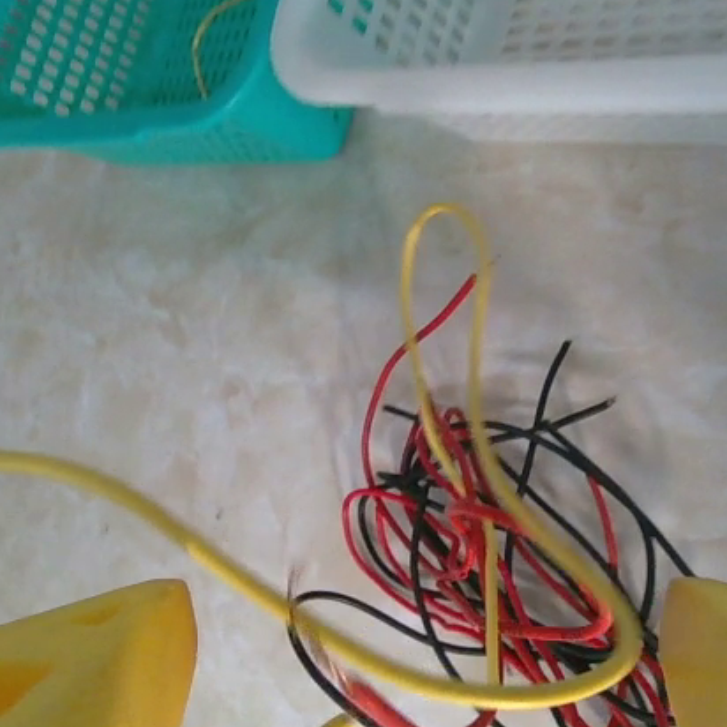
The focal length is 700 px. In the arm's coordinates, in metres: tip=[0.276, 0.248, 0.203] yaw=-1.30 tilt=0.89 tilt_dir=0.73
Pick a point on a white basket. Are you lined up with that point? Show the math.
White basket: at (526, 30)
Where the gripper would land if lowered vertically: (677, 588)
Gap right in the picture ≈ -0.039 m
Gap up in the picture ≈ 0.260 m
Picture right, in the arm's axes = (cos(yaw), sin(yaw)) = (cos(-1.30), sin(-1.30)) = (0.267, -0.964)
Picture up, in the arm's axes = (-sin(yaw), cos(yaw)) = (0.964, 0.267)
Move = gap right × picture right + gap up × picture up = -0.039 × (0.267, -0.964) + 0.260 × (0.964, 0.267) = (0.240, 0.107) m
New position = tip + move = (0.276, 0.248) + (0.240, 0.107) = (0.516, 0.355) m
Distance to move = √(0.240² + 0.107²) = 0.263 m
Lined up (within 0.02 m)? 0.263 ≥ 0.02, so no
